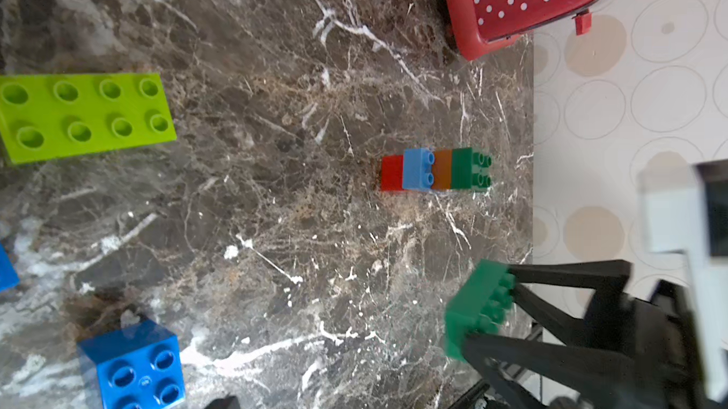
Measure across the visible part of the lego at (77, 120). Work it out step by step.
True size ~ 3.3 cm
Edges: (77, 75), (78, 155)
Apparent size = sqrt((78 - 77)**2 + (155 - 75)**2) = 80 px
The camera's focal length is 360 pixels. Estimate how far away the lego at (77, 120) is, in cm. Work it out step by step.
Depth = focal length * true size / apparent size = 360 * 3.3 / 80 = 14.8 cm
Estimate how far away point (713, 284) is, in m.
0.148
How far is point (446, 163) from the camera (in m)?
0.304
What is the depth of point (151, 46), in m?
0.197
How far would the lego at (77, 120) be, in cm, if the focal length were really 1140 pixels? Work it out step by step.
Depth = focal length * true size / apparent size = 1140 * 3.3 / 80 = 47.0 cm
